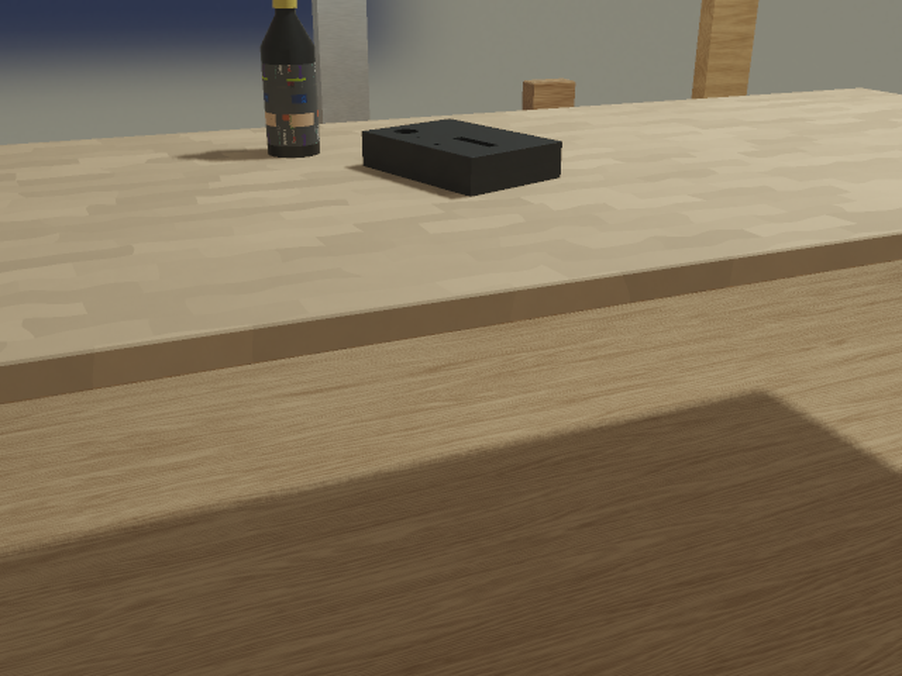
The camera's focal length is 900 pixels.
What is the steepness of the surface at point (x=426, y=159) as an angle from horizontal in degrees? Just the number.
90
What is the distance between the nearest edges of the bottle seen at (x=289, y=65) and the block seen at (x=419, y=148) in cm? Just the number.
9.2
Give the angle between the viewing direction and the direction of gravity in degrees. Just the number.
67
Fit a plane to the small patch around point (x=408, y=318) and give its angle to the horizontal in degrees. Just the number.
90
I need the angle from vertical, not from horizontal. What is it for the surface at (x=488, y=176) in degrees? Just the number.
0
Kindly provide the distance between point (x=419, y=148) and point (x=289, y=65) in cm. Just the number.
22.5
